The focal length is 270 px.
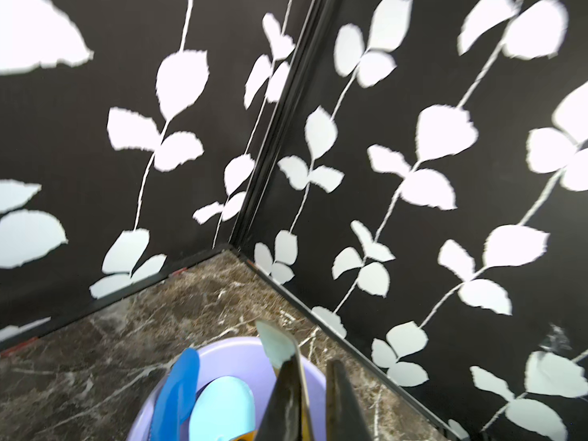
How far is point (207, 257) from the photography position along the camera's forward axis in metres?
0.697

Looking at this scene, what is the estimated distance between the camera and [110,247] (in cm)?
47.8

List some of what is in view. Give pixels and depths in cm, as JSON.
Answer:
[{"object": "pale-blue scoop", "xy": [222, 410], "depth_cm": 30.7}, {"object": "blue spade", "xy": [174, 401], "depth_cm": 26.1}]

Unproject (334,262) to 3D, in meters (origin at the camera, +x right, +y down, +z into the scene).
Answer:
(0.103, 0.098, 0.670)

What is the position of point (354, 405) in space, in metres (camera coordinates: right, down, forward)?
(0.016, 0.045, 0.070)

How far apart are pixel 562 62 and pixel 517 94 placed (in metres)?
0.065

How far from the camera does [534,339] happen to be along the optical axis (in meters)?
0.484

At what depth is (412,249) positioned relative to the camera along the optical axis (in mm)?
566

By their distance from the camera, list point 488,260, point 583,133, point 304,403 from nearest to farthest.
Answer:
point 304,403 → point 583,133 → point 488,260

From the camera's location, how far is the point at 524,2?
0.397m

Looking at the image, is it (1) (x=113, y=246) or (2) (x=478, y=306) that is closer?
(1) (x=113, y=246)

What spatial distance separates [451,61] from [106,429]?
2.416ft

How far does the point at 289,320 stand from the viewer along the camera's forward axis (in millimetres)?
617

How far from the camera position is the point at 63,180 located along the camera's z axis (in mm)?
365

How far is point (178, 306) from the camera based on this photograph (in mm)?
537

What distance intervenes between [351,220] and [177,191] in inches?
14.58

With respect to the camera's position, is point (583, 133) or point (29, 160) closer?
point (29, 160)

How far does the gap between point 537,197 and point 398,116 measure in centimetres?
28.0
